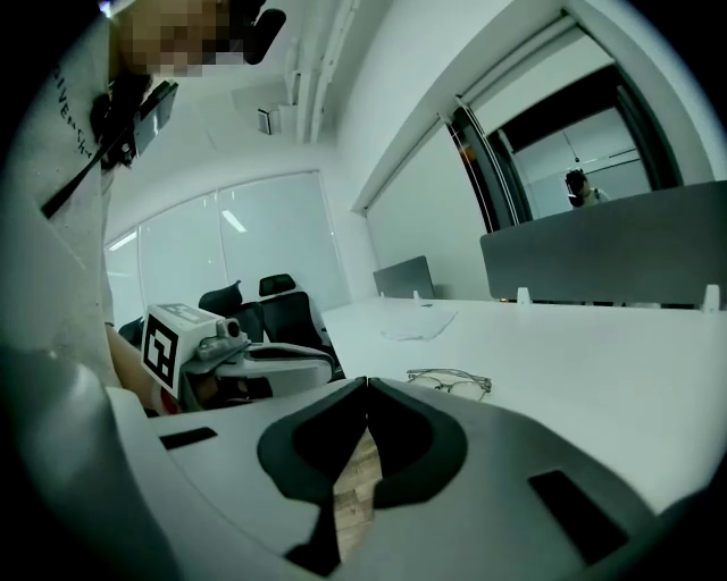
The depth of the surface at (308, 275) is 1.8 metres.
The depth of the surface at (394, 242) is 1.6 metres.
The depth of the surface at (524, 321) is 0.4 metres.
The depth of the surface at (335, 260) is 1.9 metres.
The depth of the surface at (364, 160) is 1.3 metres.
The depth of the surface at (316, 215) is 1.8 metres.
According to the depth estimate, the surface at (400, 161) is 1.1 metres from the camera.
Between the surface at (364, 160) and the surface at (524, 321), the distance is 1.6 metres.
